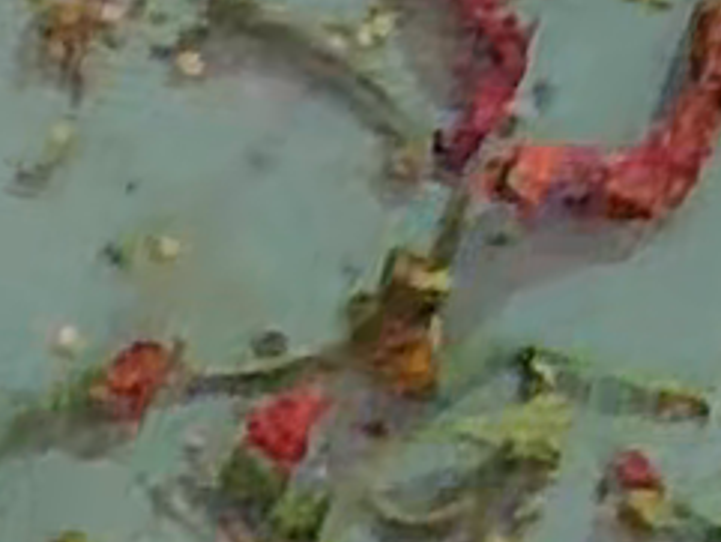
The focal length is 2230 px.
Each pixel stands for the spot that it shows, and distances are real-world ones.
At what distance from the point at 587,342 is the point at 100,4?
9.0cm

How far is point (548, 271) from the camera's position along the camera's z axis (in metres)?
0.340

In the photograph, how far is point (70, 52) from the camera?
13.35 inches

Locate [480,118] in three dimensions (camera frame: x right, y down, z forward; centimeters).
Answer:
(1.8, -2.3, 34.3)

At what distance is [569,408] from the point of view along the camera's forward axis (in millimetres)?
338

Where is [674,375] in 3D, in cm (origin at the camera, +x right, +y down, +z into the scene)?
(4.9, 1.6, 34.3)

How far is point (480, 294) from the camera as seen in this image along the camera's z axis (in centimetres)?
33.9

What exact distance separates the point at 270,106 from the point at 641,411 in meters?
0.074

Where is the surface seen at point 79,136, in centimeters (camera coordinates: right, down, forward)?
(-4.2, -2.0, 33.8)

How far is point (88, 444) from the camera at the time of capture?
33.2cm

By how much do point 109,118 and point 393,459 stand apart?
0.220 feet

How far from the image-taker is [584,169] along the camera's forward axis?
1.127 feet

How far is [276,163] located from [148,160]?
1.9cm

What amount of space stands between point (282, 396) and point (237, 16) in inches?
2.30

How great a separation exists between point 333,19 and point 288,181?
2.6cm

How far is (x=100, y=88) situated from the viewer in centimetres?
33.9

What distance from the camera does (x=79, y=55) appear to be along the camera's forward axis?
0.339 m

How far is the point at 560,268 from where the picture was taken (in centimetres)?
34.1
